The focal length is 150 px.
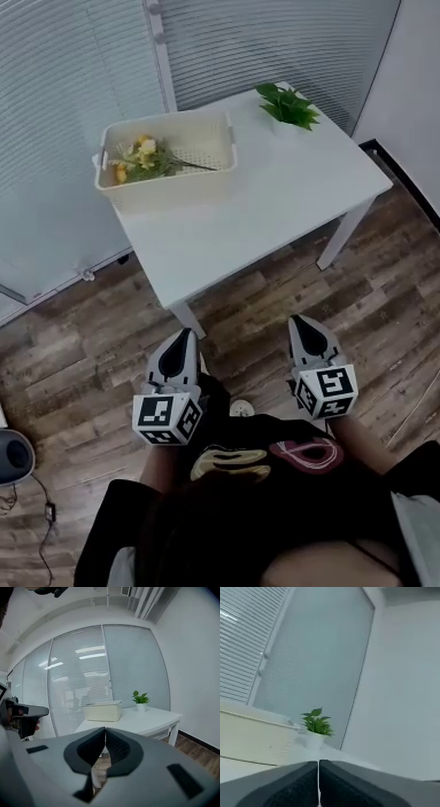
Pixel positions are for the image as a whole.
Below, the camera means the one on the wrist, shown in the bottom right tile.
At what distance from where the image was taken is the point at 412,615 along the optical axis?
5.453 feet

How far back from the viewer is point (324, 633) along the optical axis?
1.133 m

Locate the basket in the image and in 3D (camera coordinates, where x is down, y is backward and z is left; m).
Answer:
[243, 732], at (0.107, -0.399, 0.250)

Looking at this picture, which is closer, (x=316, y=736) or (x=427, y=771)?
(x=316, y=736)

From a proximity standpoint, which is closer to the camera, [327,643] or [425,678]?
[327,643]

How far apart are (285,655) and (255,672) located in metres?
0.218

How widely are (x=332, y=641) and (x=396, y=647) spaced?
0.881 metres

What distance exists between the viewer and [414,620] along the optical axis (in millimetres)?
1636

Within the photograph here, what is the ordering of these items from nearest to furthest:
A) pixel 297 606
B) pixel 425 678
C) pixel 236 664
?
1. pixel 236 664
2. pixel 297 606
3. pixel 425 678

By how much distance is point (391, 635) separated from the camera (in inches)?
68.25

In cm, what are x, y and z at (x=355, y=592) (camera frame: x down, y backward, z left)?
(-108.9, -139.3, -28.4)

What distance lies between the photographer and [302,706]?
42.11 inches

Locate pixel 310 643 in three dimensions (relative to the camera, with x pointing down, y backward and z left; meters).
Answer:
(-0.378, -1.037, 0.138)

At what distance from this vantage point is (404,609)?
68.48 inches

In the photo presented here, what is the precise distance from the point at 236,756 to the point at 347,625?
1367mm

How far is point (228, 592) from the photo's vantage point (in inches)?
22.40

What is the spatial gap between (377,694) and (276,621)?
49.21 inches

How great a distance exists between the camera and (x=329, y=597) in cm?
111.4
